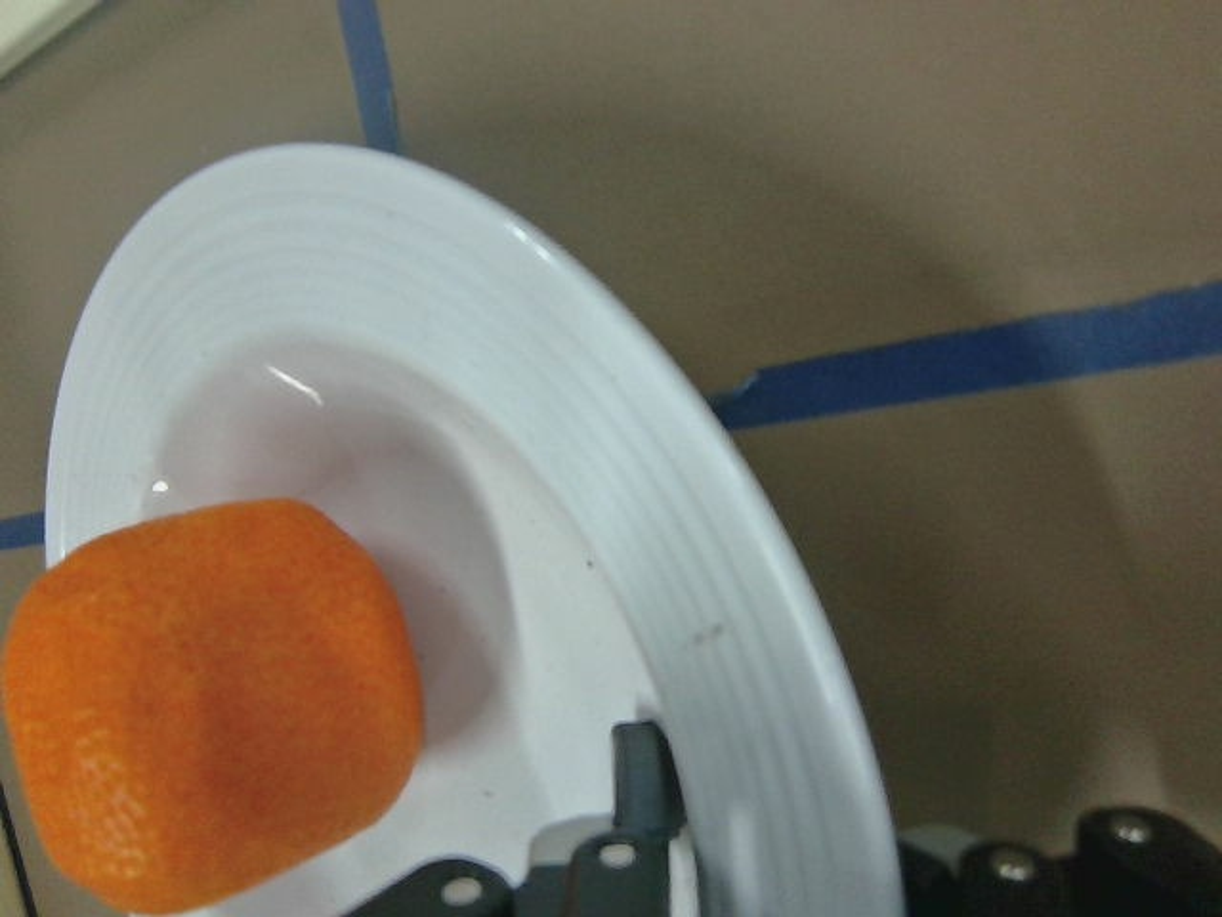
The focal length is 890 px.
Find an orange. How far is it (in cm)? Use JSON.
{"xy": [209, 698], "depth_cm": 14.3}
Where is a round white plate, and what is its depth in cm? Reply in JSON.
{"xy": [575, 478], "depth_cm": 11.6}
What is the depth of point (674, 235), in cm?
15.8
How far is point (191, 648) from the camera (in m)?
0.14
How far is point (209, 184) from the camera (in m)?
0.15
